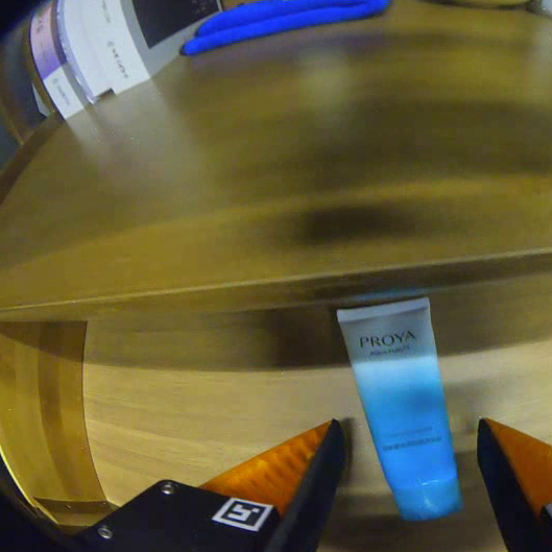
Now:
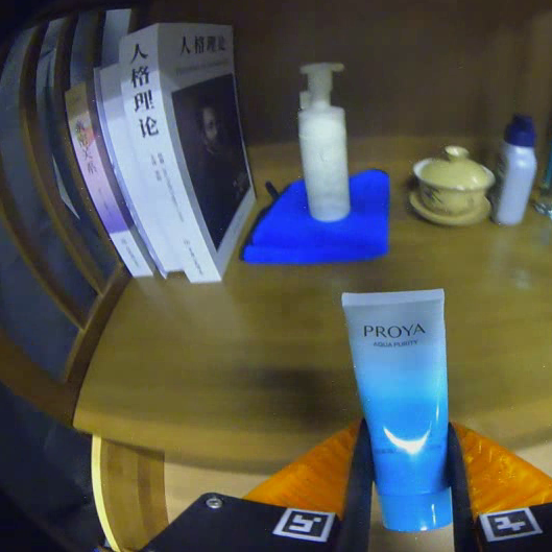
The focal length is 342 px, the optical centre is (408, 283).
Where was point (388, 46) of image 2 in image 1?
out of view
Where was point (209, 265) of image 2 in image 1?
[136, 65]
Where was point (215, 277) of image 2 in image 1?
[143, 76]
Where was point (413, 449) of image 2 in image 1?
moved
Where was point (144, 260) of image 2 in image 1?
[74, 93]
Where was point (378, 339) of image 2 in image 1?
moved
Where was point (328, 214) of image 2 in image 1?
out of view
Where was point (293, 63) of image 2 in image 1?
out of view
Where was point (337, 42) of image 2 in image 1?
out of view
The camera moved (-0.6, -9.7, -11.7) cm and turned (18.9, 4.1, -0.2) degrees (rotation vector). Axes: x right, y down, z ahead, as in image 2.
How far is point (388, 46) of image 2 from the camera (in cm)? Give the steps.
In image 1: out of view, so can't triangulate
Depth ≈ 28.1 cm
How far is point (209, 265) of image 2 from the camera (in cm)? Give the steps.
In image 1: (136, 65)
Lens distortion: too large to triangulate
Depth ≈ 26.1 cm
